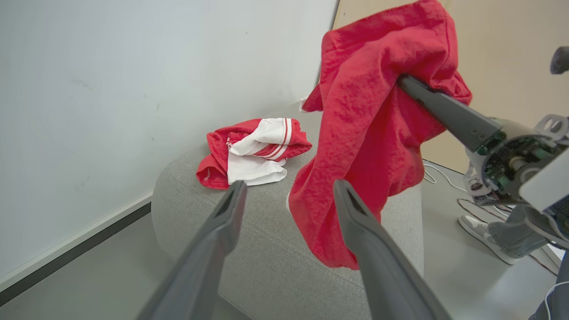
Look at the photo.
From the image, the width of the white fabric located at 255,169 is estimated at 10.8 centimeters.
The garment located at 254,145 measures 21.3 centimeters across.
